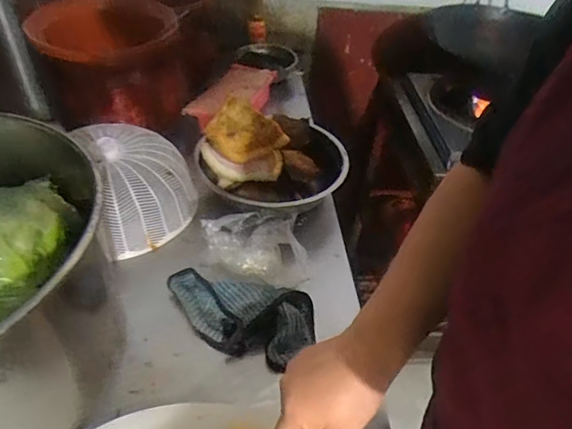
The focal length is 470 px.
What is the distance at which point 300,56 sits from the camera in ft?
3.754

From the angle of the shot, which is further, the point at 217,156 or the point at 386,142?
the point at 386,142

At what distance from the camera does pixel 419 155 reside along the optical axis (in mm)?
1543

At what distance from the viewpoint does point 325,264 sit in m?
0.719

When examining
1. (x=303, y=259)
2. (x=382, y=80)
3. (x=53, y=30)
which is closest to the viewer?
(x=303, y=259)

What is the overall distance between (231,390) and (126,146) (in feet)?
1.283

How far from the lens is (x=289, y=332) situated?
584mm

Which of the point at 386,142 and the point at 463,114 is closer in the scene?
the point at 463,114

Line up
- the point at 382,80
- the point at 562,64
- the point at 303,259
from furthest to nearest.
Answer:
the point at 382,80, the point at 303,259, the point at 562,64

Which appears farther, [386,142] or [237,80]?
[386,142]

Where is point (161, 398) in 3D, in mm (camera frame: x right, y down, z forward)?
(-141, 208, 532)

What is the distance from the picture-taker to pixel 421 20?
1190 mm

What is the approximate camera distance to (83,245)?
0.398 meters

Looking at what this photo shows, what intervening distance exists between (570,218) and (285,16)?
1087 millimetres

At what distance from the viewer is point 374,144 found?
1407 millimetres

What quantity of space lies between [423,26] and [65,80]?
2.755 ft

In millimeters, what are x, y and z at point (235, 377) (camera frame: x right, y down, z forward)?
(-60, 193, 557)

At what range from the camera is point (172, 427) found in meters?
0.493

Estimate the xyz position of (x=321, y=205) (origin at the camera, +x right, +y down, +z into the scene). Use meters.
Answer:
(0.058, -0.015, 0.764)

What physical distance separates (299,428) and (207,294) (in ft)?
0.881

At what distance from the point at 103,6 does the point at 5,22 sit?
0.613ft

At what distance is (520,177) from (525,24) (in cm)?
107.6

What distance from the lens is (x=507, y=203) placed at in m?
0.233
